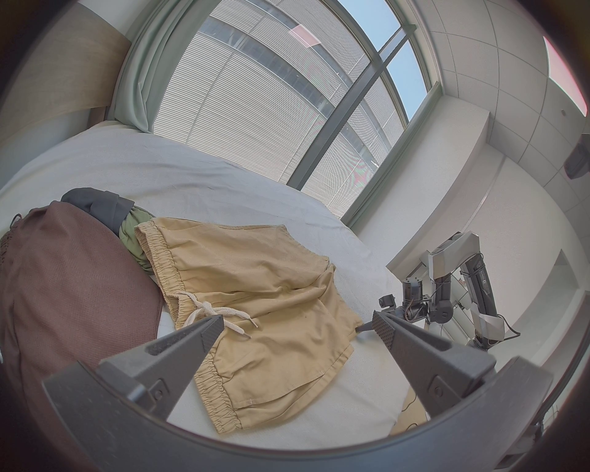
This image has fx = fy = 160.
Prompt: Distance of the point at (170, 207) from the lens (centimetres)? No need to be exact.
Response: About 33 centimetres.

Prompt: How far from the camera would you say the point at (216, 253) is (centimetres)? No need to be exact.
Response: Estimated at 29 centimetres.

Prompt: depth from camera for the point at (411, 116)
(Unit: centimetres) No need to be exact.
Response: Estimated at 153 centimetres.

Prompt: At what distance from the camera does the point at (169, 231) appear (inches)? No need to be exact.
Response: I'd say 9 inches.

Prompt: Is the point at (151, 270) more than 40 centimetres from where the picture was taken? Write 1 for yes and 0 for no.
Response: 0

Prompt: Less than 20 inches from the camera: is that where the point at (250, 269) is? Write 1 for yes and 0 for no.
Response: 1

